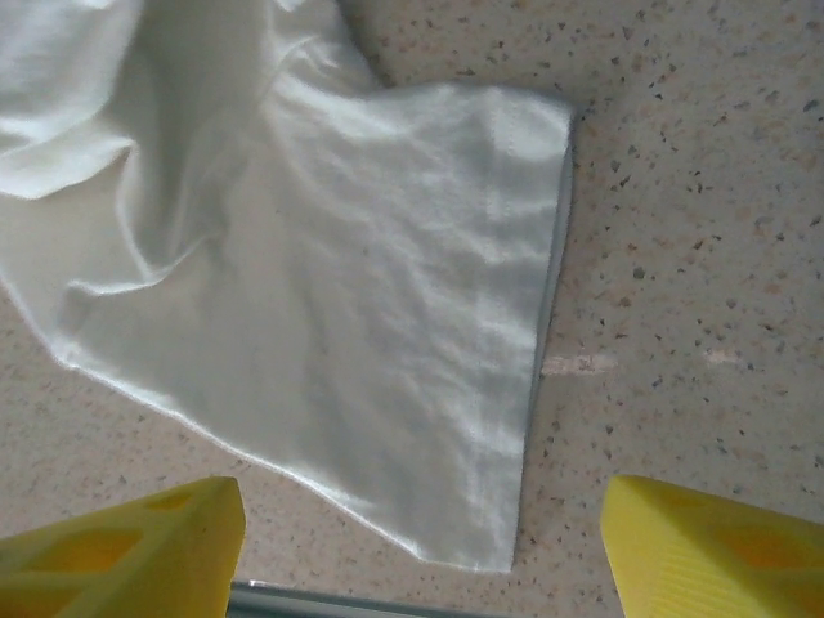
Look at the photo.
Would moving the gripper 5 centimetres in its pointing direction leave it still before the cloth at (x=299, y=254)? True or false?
True
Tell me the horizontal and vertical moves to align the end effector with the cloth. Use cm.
Left: 4.4 centimetres, up: 0.9 centimetres
